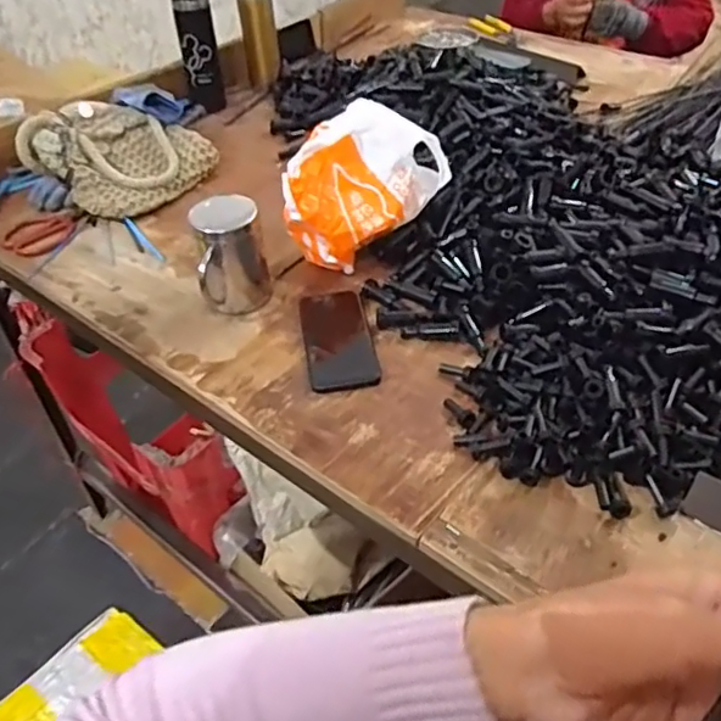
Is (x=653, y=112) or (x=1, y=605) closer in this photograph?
(x=653, y=112)

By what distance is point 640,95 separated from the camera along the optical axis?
46.43 inches

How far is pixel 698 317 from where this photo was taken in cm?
69.1

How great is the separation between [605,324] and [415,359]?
20.0 centimetres

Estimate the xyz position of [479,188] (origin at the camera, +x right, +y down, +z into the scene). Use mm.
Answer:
(156, -226, 907)

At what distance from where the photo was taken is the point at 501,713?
29.3cm

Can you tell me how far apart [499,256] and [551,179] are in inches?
6.34

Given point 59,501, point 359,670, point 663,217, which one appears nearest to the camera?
point 359,670

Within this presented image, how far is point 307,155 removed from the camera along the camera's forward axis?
772mm

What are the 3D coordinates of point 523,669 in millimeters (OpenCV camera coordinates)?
(68, 129, 288)

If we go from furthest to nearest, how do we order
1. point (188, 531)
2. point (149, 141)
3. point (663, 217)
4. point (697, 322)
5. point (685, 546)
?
point (188, 531) → point (149, 141) → point (663, 217) → point (697, 322) → point (685, 546)

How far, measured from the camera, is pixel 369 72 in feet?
3.83

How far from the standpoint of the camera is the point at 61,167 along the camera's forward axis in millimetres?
972

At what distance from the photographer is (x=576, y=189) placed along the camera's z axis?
2.871 feet

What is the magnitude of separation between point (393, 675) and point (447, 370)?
1.451 feet

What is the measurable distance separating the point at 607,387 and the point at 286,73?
36.60 inches

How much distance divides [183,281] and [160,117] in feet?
1.07

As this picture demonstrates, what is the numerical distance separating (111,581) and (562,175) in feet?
3.71

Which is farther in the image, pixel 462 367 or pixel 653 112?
pixel 653 112

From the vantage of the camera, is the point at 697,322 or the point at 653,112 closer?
the point at 697,322

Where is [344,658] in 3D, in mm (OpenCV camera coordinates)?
(-8, 142, 328)

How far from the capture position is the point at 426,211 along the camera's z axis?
2.946 ft

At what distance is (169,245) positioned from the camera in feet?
3.11
